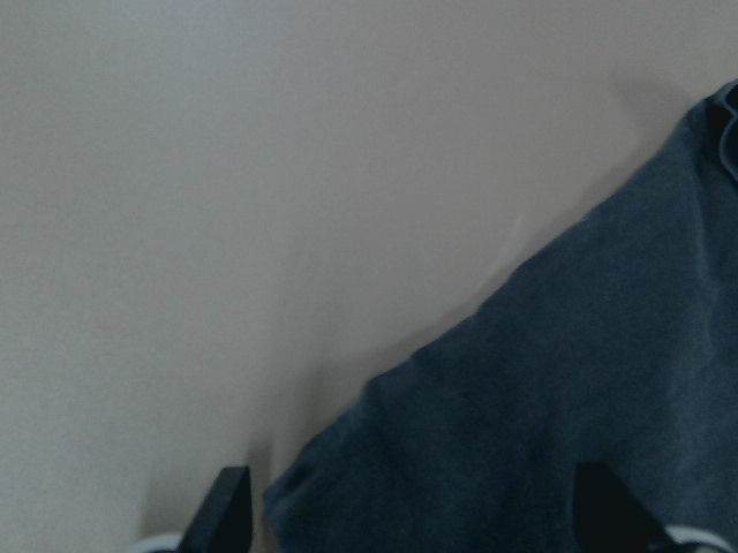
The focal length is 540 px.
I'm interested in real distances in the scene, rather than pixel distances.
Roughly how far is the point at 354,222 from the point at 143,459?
4.26 inches

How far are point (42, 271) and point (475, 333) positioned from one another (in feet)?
0.520

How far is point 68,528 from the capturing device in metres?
0.149

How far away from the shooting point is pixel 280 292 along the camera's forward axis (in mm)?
191

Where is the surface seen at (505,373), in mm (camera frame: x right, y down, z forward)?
(57, 40, 226)

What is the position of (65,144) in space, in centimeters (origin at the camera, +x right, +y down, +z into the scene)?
(-10.4, -4.6, 18.3)

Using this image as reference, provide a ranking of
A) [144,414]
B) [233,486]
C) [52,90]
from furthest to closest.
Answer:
[52,90] > [144,414] > [233,486]

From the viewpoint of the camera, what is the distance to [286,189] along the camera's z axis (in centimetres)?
20.2

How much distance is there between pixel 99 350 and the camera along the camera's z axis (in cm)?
16.7

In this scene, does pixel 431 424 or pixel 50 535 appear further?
pixel 431 424

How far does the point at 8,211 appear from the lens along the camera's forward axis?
171 mm

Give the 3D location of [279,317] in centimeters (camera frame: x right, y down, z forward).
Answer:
(-3.2, 1.4, 18.8)

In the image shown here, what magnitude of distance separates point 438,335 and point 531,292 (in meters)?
0.050

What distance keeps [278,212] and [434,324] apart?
0.236 feet

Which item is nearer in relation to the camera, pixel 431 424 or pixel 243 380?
pixel 243 380

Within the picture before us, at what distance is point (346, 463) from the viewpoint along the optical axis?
0.198 meters

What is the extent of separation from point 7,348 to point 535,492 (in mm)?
193

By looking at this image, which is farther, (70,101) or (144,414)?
(70,101)

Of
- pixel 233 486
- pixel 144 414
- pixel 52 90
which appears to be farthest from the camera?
pixel 52 90

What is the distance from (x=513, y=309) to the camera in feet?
0.739

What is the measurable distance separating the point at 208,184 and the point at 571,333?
16.5 centimetres

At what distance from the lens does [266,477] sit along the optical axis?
0.563 feet

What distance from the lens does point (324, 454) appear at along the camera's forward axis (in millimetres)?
194
